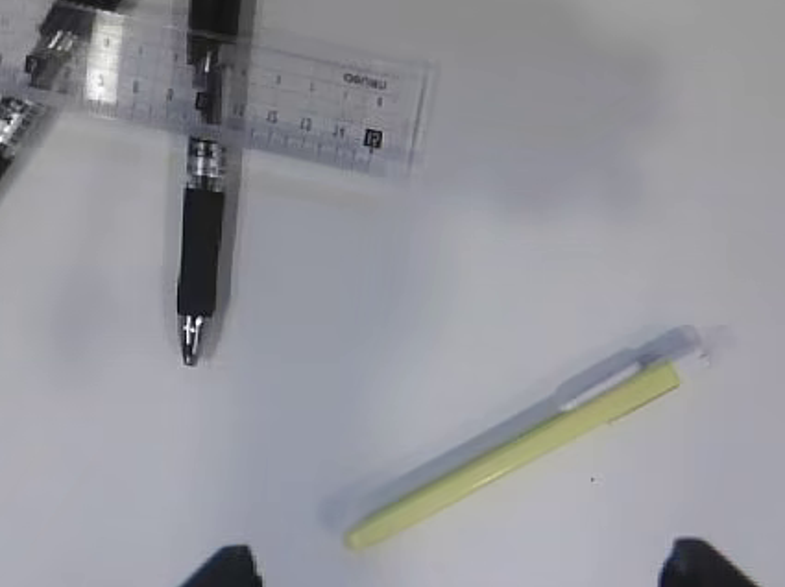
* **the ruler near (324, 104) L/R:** Left
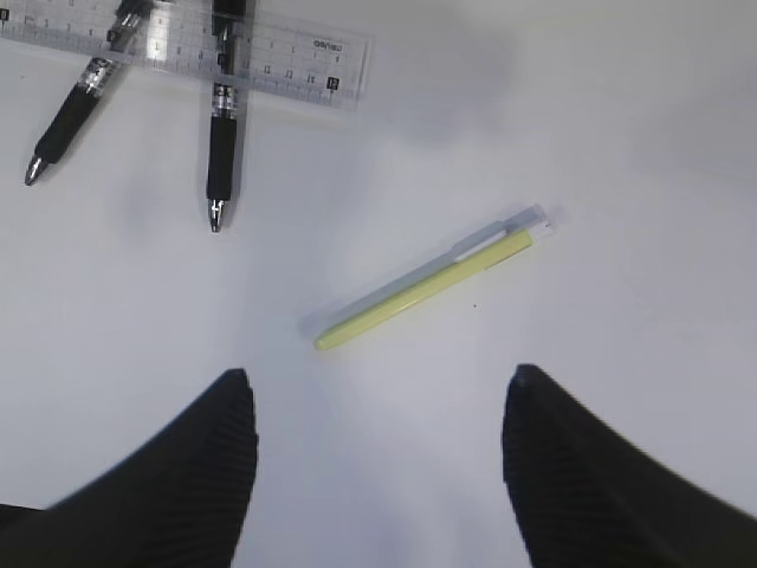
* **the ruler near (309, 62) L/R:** Left
